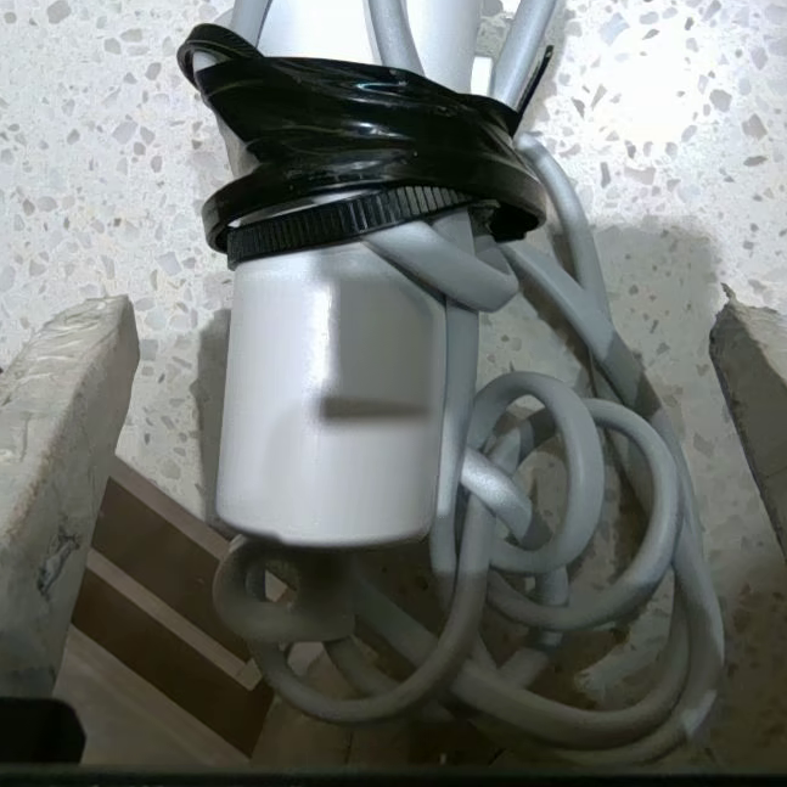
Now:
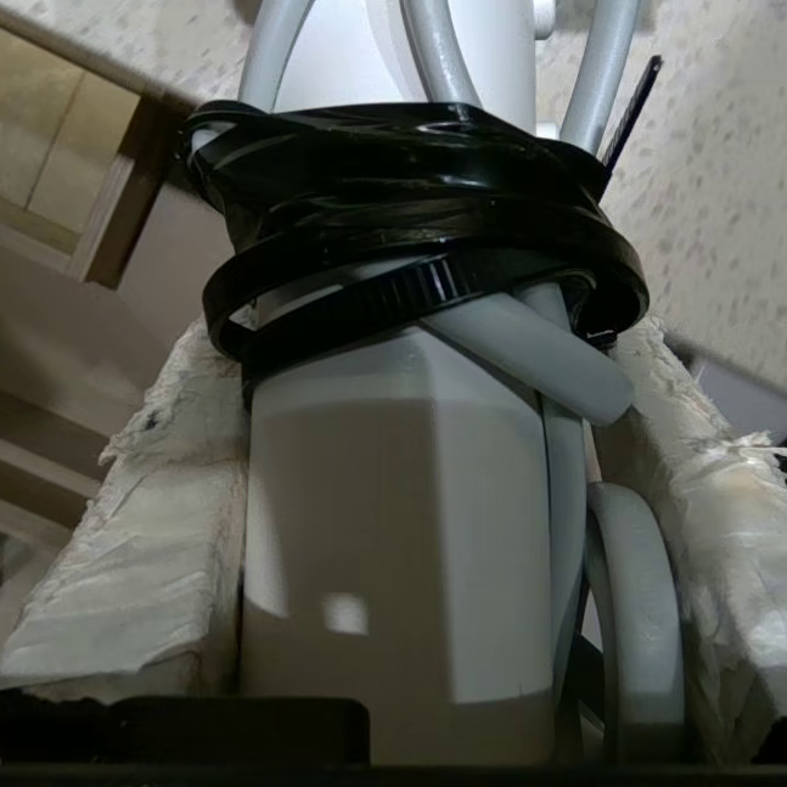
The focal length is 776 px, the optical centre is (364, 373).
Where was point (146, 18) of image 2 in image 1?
out of view
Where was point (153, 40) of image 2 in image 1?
out of view
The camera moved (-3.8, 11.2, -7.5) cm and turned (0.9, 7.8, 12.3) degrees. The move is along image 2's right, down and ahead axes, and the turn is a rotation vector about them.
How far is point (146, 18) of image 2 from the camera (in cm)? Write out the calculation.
In image 1: out of view, so can't triangulate
Depth by eye ≈ 22.2 cm
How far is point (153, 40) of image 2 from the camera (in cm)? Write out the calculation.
In image 1: out of view, so can't triangulate
Depth by eye ≈ 22.3 cm
